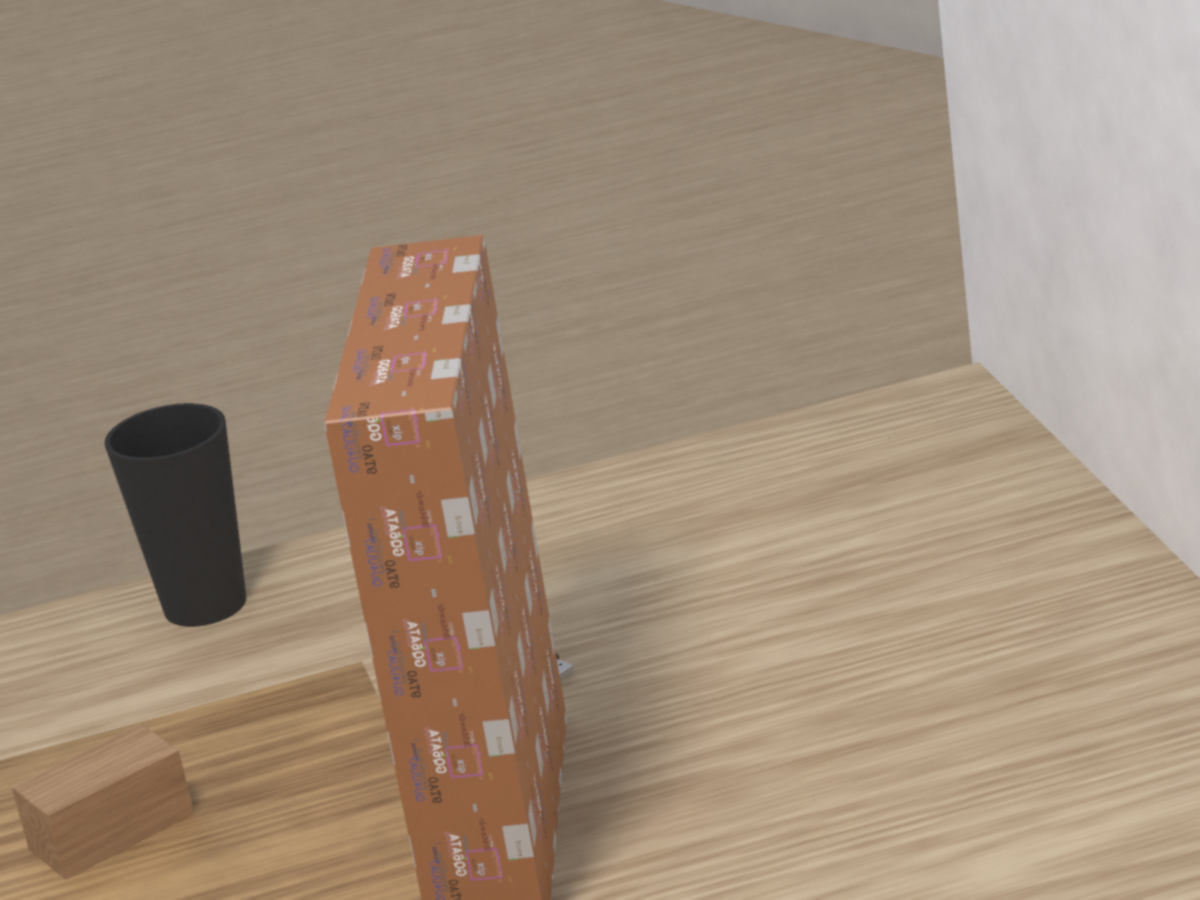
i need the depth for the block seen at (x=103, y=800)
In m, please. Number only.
1.46
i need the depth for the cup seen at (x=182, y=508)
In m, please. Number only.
1.63
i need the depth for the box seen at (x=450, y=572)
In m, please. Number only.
1.28
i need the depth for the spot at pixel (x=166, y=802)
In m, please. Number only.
1.49
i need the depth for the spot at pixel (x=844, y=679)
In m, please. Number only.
1.53
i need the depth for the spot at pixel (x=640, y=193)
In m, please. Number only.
4.20
